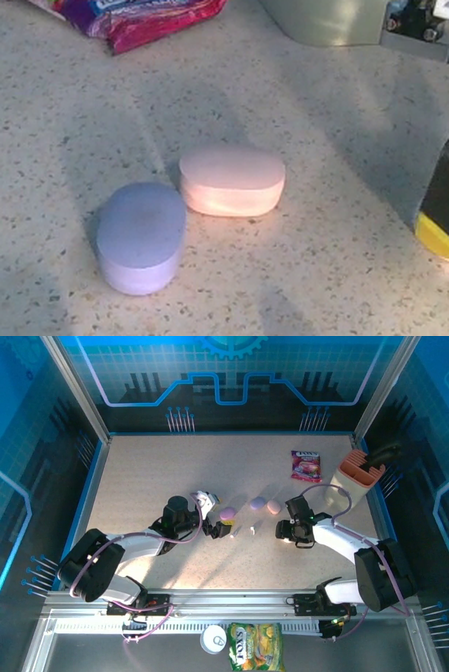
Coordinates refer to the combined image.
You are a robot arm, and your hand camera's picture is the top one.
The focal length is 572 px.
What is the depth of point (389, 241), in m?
0.32
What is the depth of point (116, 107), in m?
0.38
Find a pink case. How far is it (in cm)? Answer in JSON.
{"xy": [233, 180], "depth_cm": 30.4}
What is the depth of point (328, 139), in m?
0.39
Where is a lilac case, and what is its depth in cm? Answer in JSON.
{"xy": [139, 236], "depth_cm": 26.6}
